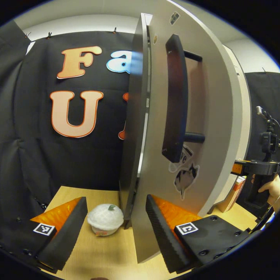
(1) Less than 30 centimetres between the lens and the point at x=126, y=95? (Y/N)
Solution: N
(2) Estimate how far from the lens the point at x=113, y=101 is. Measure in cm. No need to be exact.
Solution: 61
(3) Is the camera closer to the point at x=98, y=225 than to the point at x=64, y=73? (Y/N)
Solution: Y
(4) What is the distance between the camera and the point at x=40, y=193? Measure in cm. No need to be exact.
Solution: 55
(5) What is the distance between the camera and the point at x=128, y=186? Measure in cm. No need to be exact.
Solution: 34
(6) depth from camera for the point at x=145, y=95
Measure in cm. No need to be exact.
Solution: 29
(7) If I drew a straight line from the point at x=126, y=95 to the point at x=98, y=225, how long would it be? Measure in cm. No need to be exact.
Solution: 65
